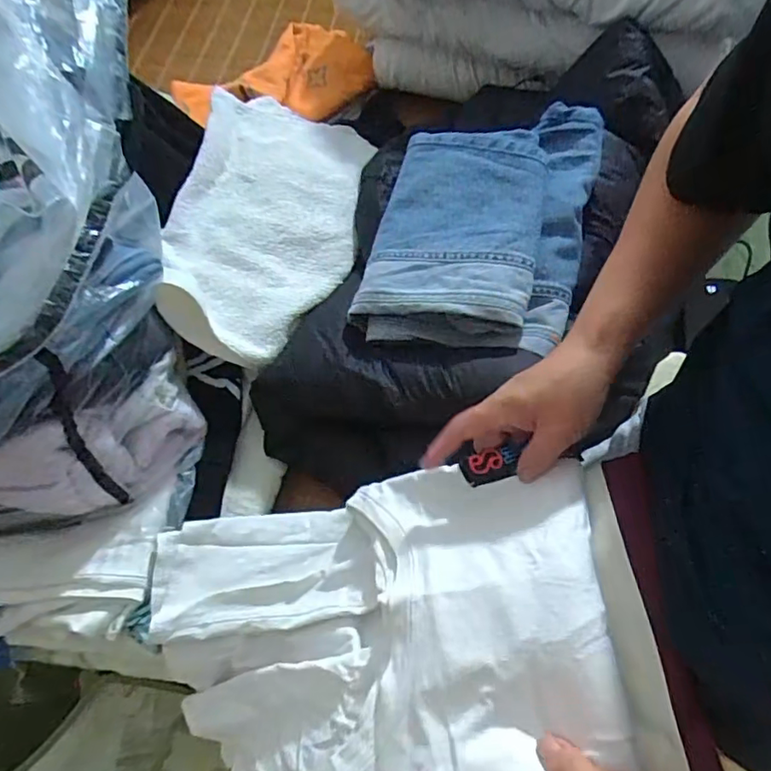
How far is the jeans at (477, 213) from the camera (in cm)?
52.5
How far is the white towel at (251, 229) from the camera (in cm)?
58.2
